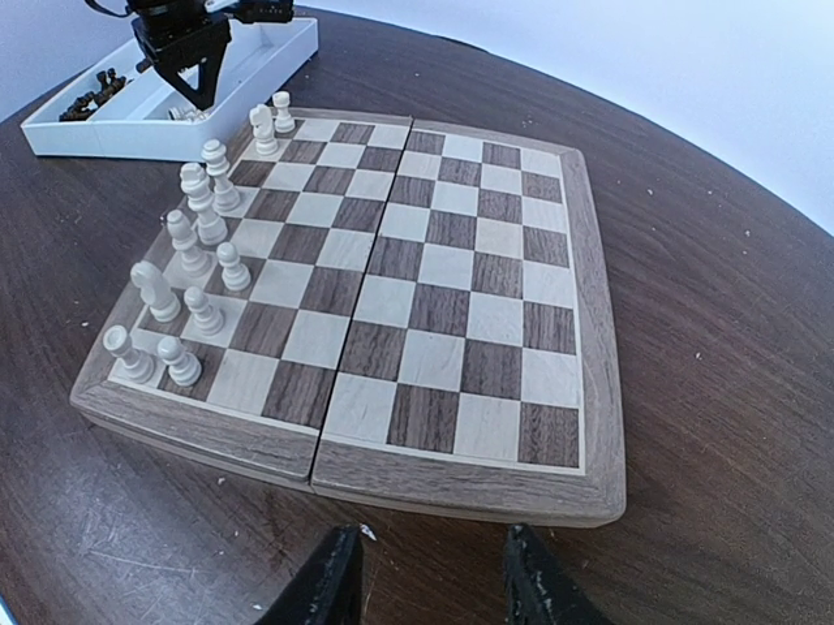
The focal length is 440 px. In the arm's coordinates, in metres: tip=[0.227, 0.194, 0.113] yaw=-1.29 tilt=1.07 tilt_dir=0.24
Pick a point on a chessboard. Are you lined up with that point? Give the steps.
Chessboard: pixel (412, 357)
Spot straight below the gripper: (413, 572)
Gap right in the image ≈ -0.002 m
Gap up in the image ≈ 0.099 m
Image right, in the arm's axes = (cos(yaw), sin(yaw)) = (cos(-1.29), sin(-1.29)) = (0.277, -0.961)
Image up, in the arm's axes = (-sin(yaw), cos(yaw)) = (0.961, 0.277)
Move = gap right · image right + gap up · image up = -0.002 · (0.277, -0.961) + 0.099 · (0.961, 0.277) = (0.095, 0.029) m
New position = tip + move = (0.227, 0.194) + (0.095, 0.029) = (0.322, 0.223) m
Length of the move = √(0.095² + 0.029²) = 0.099 m
Lined up (within 0.02 m)? 0.099 ≥ 0.02, so no
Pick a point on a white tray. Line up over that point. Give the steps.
White tray: pixel (132, 126)
Spot straight below the gripper: (413, 572)
Gap right in the image ≈ -0.251 m
Gap up in the image ≈ 0.300 m
Image right, in the arm's axes = (cos(yaw), sin(yaw)) = (cos(-1.29), sin(-1.29)) = (0.277, -0.961)
Image up, in the arm's axes = (-sin(yaw), cos(yaw)) = (0.961, 0.277)
Move = gap right · image right + gap up · image up = -0.251 · (0.277, -0.961) + 0.300 · (0.961, 0.277) = (0.219, 0.324) m
New position = tip + move = (0.227, 0.194) + (0.219, 0.324) = (0.446, 0.518) m
Length of the move = √(0.219² + 0.324²) = 0.391 m
Lined up to begin with (within 0.02 m)? 0.391 ≥ 0.02, so no
